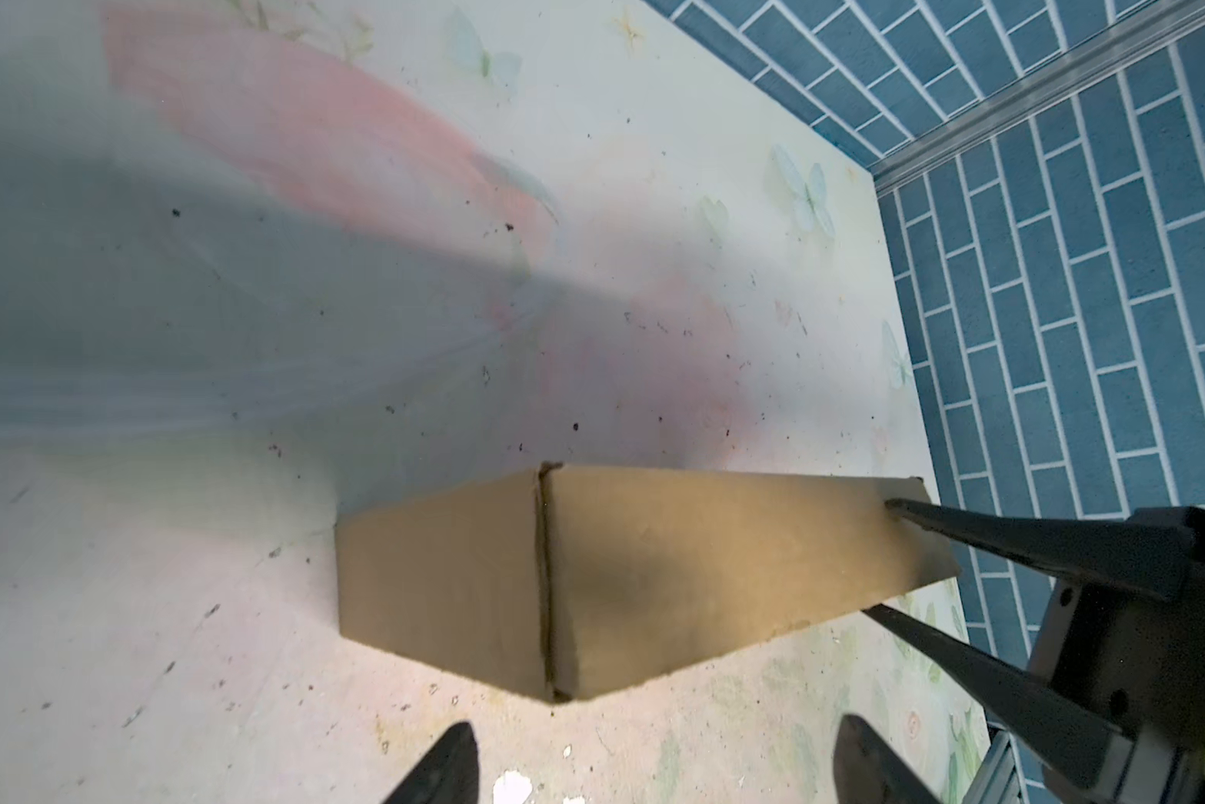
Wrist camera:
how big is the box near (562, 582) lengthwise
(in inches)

I make the box near (562, 582) about 9 in.

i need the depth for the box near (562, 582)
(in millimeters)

I'd say 94 mm.

